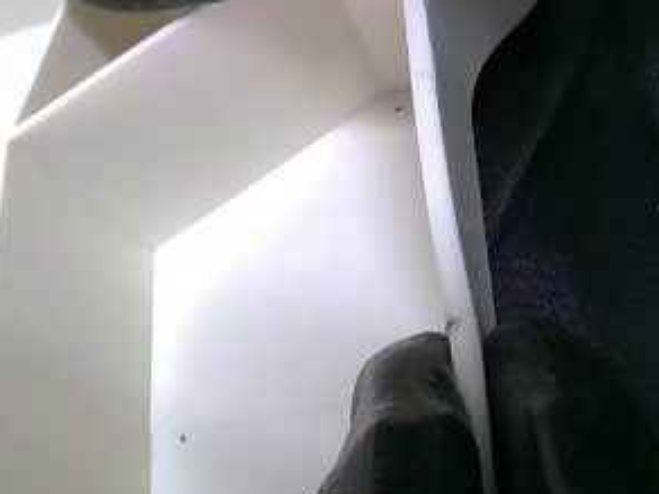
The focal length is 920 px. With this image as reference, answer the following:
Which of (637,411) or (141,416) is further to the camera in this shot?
(141,416)

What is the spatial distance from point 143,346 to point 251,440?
3.0cm

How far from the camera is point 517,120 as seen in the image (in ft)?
0.51

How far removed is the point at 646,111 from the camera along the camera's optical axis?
14.4 cm

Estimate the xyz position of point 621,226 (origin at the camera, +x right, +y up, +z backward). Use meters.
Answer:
(0.045, 0.003, -0.140)

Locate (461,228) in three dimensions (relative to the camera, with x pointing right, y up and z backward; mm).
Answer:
(14, 2, -95)

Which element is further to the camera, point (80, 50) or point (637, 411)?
point (80, 50)

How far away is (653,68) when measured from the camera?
0.15 m

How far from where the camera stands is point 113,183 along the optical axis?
0.545 ft

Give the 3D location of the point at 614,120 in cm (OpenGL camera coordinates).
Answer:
(4.6, 2.0, -14.7)

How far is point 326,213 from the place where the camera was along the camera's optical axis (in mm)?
165

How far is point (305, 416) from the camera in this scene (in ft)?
0.49

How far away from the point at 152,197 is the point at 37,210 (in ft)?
0.08

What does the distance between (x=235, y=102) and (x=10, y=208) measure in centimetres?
4.0

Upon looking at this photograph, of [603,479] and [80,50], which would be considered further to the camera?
[80,50]

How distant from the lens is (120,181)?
0.17 m

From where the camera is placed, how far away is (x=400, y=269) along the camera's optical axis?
0.15 metres

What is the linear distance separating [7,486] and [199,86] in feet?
0.22

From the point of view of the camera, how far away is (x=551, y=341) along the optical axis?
8.3 cm

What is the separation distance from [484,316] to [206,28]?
67 mm

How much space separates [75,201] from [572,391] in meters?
0.11
